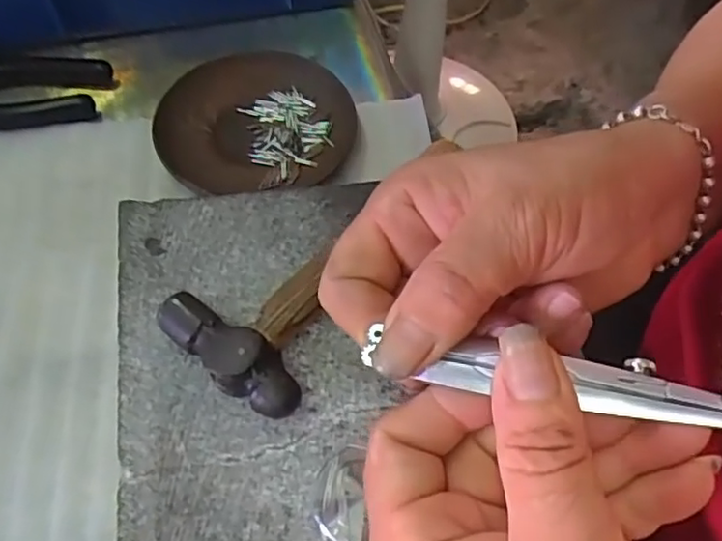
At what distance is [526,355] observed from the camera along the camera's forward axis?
0.530ft

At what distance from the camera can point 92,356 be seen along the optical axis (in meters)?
0.314

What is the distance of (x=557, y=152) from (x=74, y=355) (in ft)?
0.805

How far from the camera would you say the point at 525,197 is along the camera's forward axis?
18.0 cm

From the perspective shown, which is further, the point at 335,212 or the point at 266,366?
the point at 335,212

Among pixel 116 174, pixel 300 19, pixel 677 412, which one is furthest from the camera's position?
pixel 300 19

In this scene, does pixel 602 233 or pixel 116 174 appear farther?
pixel 116 174

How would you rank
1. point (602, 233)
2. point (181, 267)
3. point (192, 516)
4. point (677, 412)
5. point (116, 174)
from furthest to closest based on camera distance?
point (116, 174) → point (181, 267) → point (192, 516) → point (602, 233) → point (677, 412)

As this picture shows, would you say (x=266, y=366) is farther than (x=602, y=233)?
Yes

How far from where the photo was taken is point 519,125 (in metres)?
1.194

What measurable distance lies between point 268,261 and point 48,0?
0.810ft

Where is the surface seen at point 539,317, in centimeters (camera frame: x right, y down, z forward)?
(5.3, 1.4, 19.0)

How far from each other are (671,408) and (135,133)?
12.92 inches

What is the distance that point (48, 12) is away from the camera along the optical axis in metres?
0.401

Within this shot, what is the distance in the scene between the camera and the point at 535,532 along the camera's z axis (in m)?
0.144

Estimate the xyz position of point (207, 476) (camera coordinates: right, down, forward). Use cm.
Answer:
(-5.6, 7.5, 23.3)

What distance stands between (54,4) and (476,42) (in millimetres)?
1029

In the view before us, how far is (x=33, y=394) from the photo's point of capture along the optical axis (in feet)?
0.994

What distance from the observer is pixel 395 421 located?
0.589ft

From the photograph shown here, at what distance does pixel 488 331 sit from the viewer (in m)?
0.182

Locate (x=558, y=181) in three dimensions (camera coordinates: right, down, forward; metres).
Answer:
(0.056, -0.025, 0.183)

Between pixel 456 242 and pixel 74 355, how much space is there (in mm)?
220

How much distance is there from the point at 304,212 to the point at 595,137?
0.139 meters
